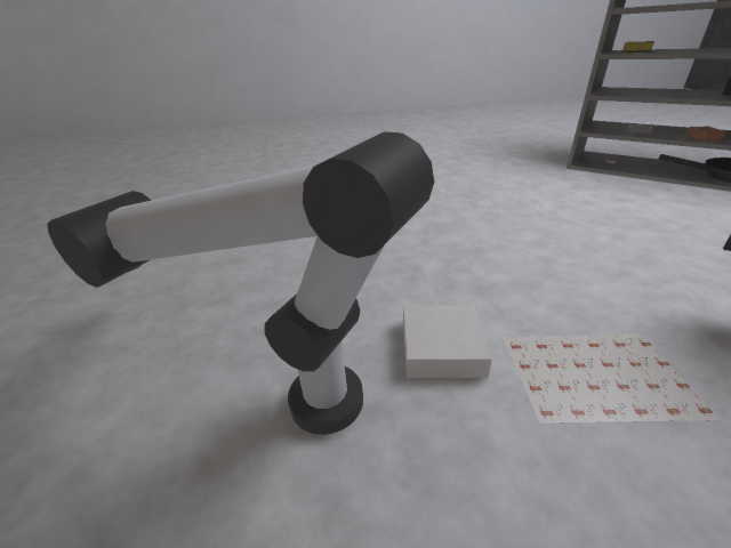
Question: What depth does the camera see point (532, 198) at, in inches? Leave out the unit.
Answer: 56.1

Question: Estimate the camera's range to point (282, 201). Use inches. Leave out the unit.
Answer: 15.2

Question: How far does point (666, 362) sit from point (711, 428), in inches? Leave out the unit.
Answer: 5.7

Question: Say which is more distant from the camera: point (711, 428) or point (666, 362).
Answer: point (666, 362)

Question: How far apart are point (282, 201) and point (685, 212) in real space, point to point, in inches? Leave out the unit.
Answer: 58.5

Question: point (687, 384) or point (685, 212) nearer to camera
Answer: point (687, 384)

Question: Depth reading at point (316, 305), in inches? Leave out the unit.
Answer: 18.8

